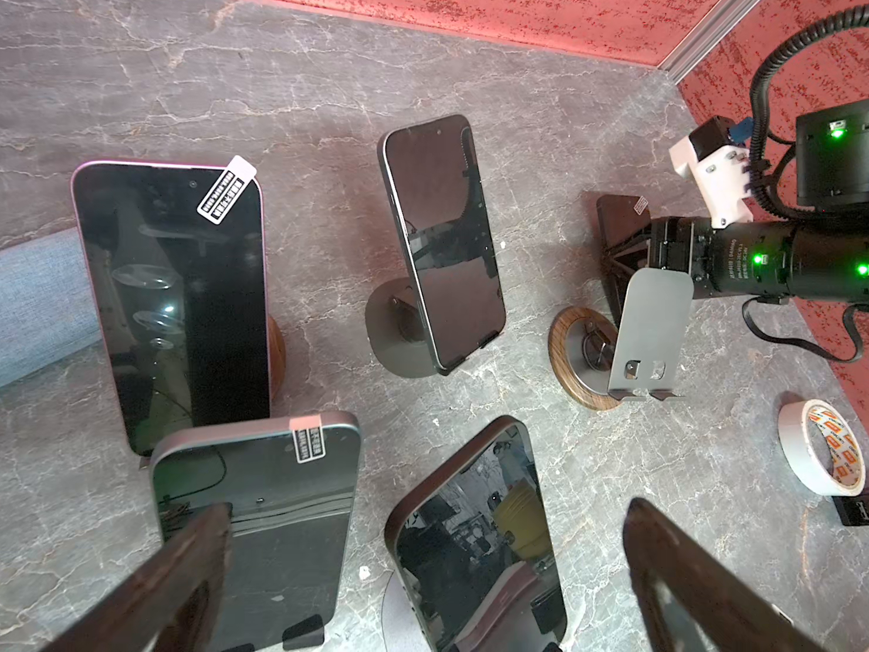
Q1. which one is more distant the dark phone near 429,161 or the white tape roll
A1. the white tape roll

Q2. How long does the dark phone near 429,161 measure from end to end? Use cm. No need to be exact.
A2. 14 centimetres

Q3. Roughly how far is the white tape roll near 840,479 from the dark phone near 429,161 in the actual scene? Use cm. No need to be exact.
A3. 56 centimetres

